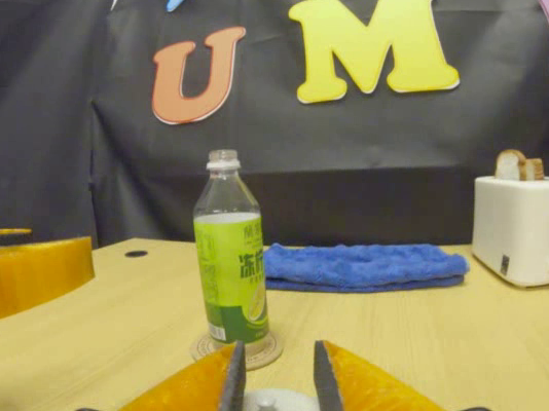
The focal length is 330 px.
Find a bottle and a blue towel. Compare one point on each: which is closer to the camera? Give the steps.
Bottle: at (226, 213), depth: about 26.5 cm
Blue towel: at (345, 266), depth: about 48.5 cm
Compare the depths: 26.5 < 48.5
Answer: bottle
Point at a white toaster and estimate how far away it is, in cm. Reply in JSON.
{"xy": [528, 223], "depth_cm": 32.4}
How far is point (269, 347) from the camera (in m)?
0.290
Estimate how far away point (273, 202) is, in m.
0.714
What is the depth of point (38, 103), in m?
0.826
